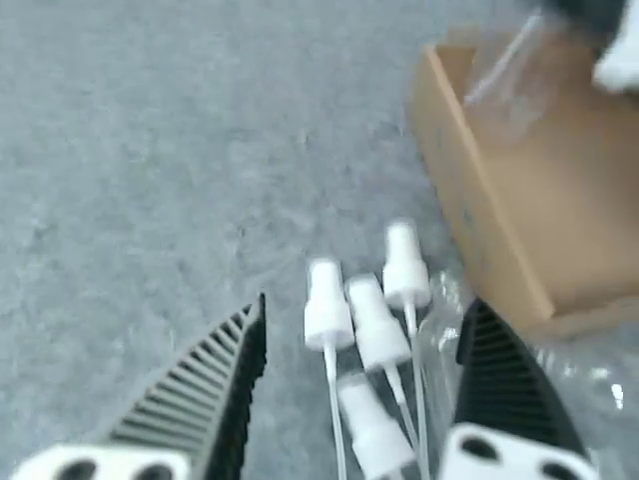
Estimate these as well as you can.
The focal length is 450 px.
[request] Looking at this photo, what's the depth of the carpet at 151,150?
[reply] Roughly 11.7 inches
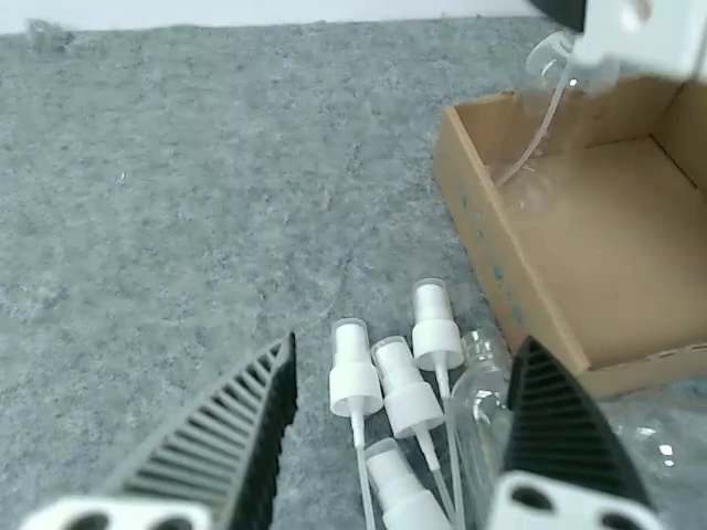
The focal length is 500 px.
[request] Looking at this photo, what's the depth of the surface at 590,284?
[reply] Roughly 11.7 inches
